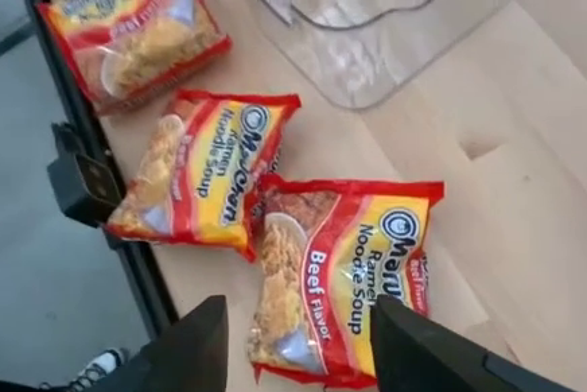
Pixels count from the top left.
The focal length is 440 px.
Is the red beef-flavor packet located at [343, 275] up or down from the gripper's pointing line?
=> down
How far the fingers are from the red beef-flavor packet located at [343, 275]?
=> 0.155 m
